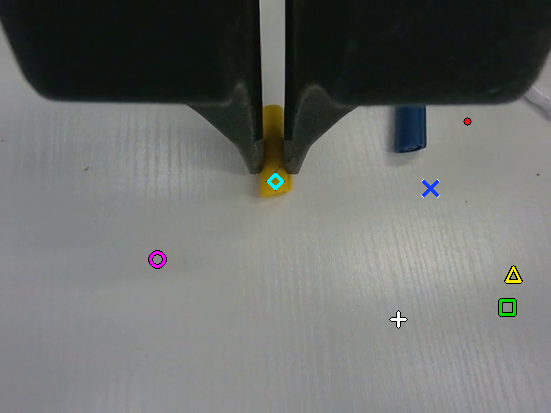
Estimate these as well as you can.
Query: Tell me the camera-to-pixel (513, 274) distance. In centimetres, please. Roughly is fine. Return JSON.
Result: {"result_cm": 14}
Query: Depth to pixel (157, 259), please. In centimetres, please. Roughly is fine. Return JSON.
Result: {"result_cm": 14}
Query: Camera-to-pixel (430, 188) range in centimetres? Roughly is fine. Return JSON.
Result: {"result_cm": 15}
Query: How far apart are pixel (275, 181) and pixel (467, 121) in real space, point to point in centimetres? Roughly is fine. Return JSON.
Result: {"result_cm": 10}
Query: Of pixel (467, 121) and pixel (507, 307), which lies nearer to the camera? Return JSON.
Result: {"result": "pixel (507, 307)"}
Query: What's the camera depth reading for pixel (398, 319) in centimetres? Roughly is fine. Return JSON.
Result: {"result_cm": 14}
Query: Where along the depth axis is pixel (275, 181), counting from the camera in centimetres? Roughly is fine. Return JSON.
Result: {"result_cm": 14}
